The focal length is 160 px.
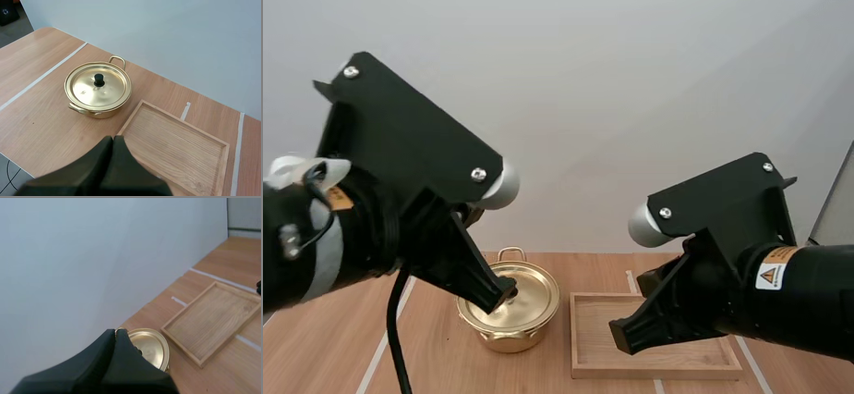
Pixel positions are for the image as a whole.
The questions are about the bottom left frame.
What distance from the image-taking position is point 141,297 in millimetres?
609

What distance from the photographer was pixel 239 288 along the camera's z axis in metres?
0.52

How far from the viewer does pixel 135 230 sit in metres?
0.48

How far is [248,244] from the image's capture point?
64.6cm

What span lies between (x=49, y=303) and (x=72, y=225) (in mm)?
220

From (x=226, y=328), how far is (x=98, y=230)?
17.41 inches

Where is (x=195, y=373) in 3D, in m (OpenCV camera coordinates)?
(0.155, 0.197, 0.396)

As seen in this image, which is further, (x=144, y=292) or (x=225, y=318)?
(x=144, y=292)

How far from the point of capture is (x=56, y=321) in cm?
47.7

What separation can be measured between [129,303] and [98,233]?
26.8 cm

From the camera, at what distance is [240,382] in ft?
1.15

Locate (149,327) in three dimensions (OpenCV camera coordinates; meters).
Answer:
(0.057, 0.112, 0.555)

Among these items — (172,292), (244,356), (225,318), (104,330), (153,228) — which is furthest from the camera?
(172,292)

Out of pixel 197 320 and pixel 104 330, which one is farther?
pixel 104 330

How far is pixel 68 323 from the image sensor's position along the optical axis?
500 millimetres

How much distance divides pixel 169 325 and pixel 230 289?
23.0 cm

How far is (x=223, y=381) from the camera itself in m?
0.36
